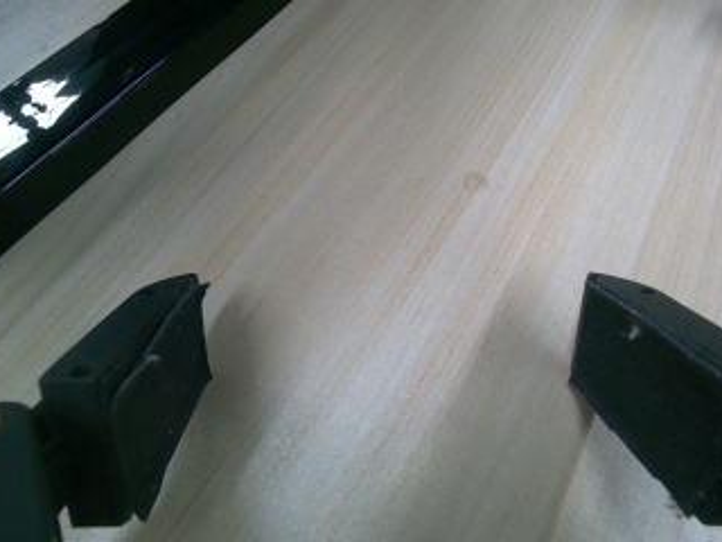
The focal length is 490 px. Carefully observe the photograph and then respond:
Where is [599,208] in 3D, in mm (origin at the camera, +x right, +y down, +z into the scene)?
(61, -16, 128)

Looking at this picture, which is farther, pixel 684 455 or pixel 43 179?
pixel 43 179

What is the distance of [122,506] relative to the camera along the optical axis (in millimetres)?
61

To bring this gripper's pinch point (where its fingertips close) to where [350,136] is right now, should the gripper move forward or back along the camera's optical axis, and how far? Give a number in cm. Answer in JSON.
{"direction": "forward", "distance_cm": 2.3}

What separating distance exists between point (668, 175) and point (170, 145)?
0.445 feet

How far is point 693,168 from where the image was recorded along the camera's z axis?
0.136 metres

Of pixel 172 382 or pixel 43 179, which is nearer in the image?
pixel 172 382

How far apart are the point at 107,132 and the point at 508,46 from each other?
0.404 feet

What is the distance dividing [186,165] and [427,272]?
2.73 inches

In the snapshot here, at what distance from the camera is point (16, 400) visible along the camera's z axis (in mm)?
98

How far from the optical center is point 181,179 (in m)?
0.126

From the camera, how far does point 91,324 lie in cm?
10.6

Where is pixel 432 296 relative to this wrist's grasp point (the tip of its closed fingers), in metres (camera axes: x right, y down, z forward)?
(0.011, -0.002, 0.000)

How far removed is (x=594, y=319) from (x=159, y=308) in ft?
0.237

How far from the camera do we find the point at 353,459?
9.6cm

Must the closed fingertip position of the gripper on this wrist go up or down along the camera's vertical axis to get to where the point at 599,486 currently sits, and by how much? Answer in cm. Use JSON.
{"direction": "down", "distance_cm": 3.4}

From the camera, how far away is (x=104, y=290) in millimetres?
110

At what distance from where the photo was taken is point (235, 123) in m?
0.137

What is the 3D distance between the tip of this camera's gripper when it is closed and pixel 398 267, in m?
0.010

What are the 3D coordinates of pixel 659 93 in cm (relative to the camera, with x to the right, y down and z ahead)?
(9.0, -5.4, 15.0)

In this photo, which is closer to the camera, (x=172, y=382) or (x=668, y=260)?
(x=172, y=382)

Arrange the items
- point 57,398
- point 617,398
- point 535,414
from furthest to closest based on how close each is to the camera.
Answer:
point 535,414
point 617,398
point 57,398

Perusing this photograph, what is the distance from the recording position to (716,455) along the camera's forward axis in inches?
2.47

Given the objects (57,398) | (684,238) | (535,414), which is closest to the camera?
(57,398)

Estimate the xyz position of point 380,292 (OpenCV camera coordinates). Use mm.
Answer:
(4, 5, 114)

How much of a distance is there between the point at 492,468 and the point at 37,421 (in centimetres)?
7.9
